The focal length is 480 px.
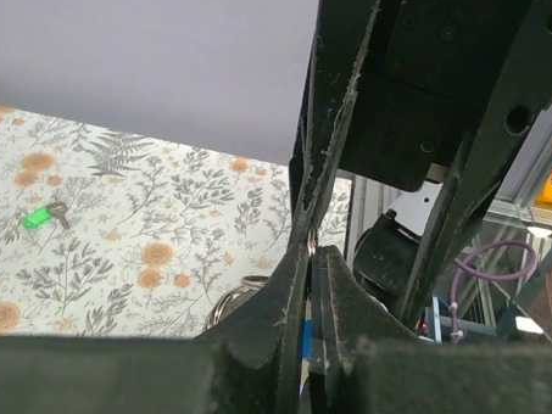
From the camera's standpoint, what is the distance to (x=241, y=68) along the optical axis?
76.7cm

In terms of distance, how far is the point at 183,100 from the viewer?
0.82 metres

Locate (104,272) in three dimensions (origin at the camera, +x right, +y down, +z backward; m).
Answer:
(-0.210, 0.080, -0.605)

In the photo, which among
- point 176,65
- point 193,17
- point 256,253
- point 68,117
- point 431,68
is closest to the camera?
point 431,68

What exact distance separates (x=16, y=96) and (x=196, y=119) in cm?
33.3

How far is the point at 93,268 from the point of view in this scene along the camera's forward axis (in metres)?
0.61

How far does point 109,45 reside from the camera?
0.79 metres

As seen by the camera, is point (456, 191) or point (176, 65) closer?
point (456, 191)

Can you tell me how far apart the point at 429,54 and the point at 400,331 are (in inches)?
4.96

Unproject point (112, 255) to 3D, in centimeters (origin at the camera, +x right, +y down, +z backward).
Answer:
(-20.7, 6.1, -62.6)

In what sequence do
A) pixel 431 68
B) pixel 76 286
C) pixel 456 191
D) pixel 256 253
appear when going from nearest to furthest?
1. pixel 456 191
2. pixel 431 68
3. pixel 76 286
4. pixel 256 253

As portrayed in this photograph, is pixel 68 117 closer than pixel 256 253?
No

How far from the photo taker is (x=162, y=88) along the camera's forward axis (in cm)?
81.6

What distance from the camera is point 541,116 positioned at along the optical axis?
0.71 meters

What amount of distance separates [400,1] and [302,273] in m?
0.11

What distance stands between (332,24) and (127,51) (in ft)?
2.31

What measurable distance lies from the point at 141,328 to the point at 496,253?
524 mm

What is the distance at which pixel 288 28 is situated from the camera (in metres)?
0.71

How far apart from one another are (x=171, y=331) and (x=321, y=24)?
46.2cm

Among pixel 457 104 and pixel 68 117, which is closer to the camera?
pixel 457 104

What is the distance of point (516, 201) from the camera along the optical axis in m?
0.80

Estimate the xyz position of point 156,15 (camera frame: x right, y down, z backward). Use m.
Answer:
(-0.182, -0.295, -0.737)

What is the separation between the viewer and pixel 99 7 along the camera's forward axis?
0.75 m
